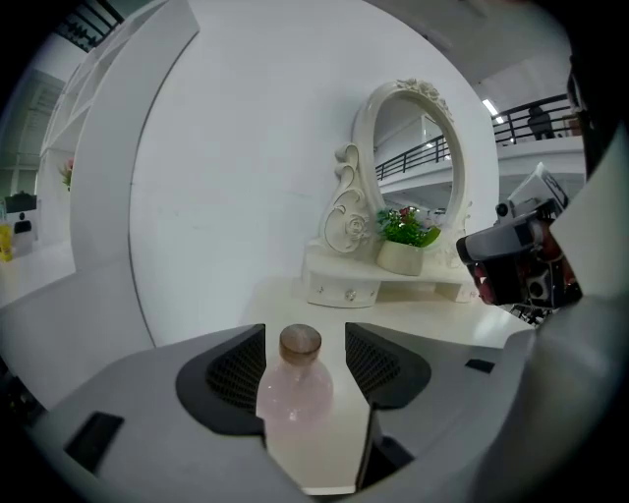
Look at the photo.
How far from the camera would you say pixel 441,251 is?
Along the camera's viewing axis, pixel 441,251 is 47.5 centimetres out.
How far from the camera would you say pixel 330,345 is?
Along the camera's viewing axis, pixel 330,345 is 22.9 centimetres out.
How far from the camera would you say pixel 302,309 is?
Along the camera's viewing axis, pixel 302,309 is 31.3 centimetres out.
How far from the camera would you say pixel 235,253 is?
Along the camera's viewing axis, pixel 235,253 is 42.6 centimetres out.
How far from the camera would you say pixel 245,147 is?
Along the camera's viewing axis, pixel 245,147 is 36.6 centimetres out.
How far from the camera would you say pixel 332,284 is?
Along the camera's viewing axis, pixel 332,284 is 31.3 centimetres out.
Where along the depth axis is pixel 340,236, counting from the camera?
The camera depth at pixel 340,236 is 41.0 centimetres.
